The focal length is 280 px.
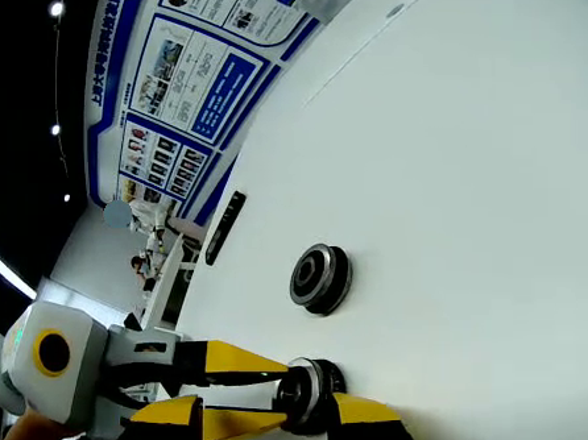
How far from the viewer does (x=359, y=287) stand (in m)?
0.153

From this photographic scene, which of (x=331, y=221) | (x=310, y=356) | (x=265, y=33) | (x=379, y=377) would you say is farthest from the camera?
(x=265, y=33)

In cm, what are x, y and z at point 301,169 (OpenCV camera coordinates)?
(0.9, -6.2, 33.7)

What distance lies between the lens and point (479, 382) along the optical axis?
0.228ft

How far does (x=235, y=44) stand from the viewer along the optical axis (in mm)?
1822

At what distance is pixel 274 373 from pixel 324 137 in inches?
10.36

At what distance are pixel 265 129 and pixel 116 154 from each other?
2.931 meters

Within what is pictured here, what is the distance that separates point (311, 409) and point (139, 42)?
8.622 ft

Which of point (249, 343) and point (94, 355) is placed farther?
point (249, 343)

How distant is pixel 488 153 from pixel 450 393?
0.363 ft

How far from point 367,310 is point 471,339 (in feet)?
0.209

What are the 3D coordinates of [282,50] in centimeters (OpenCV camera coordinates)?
(-4.9, -131.7, 186.7)

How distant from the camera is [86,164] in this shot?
291.2 cm

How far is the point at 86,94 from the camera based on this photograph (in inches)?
82.98

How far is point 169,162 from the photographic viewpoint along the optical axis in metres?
2.843

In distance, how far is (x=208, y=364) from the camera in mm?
131

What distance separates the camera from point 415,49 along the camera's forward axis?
223 mm

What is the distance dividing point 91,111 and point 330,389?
10.951ft

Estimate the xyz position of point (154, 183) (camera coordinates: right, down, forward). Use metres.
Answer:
(-1.684, -0.499, 3.121)

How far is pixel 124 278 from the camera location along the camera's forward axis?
3.380m

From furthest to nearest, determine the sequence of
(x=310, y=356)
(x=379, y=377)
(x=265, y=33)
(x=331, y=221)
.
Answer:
(x=265, y=33) → (x=331, y=221) → (x=310, y=356) → (x=379, y=377)

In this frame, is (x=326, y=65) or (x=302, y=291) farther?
(x=326, y=65)

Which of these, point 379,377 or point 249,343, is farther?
point 249,343
